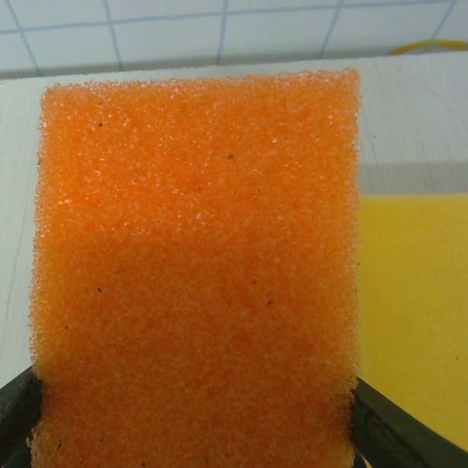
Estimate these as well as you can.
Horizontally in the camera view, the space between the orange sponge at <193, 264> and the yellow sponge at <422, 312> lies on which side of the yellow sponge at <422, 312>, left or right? Left
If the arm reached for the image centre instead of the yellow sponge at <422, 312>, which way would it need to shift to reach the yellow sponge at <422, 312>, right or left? Right
